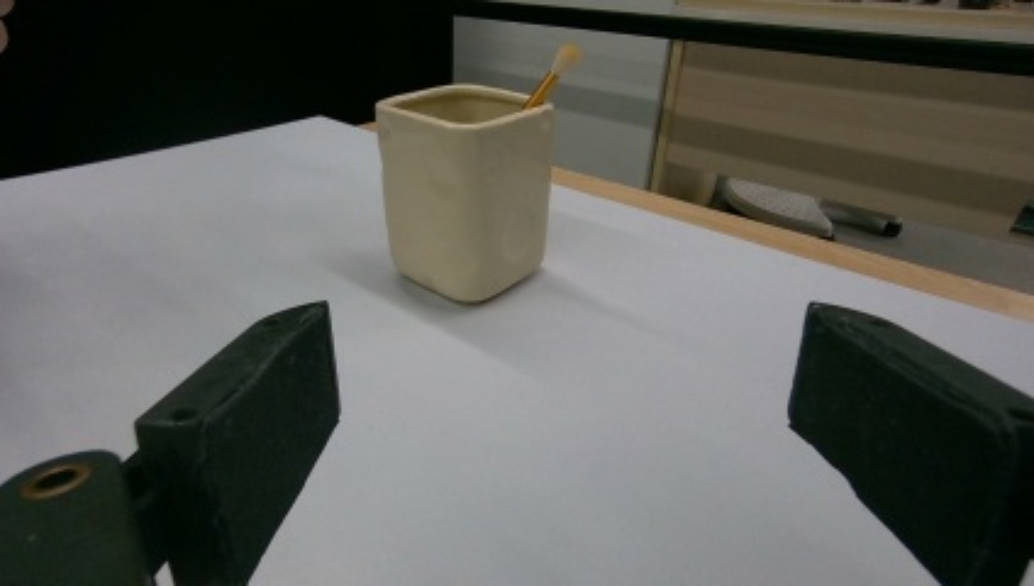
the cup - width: 94 millimetres
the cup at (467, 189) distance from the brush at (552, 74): 84 millimetres
